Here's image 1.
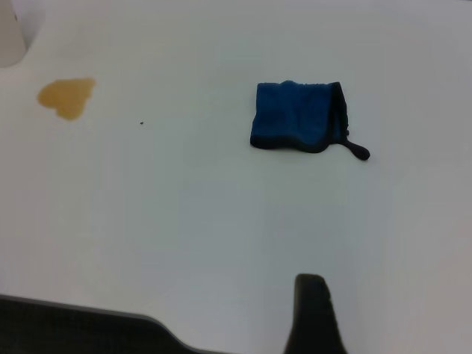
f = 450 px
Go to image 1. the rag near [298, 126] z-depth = 0.58 m
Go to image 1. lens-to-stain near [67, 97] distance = 0.62 m
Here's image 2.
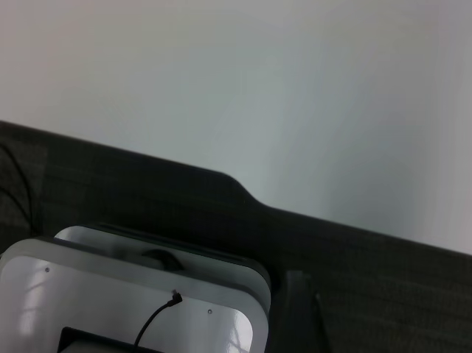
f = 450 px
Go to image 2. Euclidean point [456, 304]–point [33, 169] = 1.04 m
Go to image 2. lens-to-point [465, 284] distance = 1.02 m
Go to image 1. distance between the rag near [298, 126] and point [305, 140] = 0.02 m
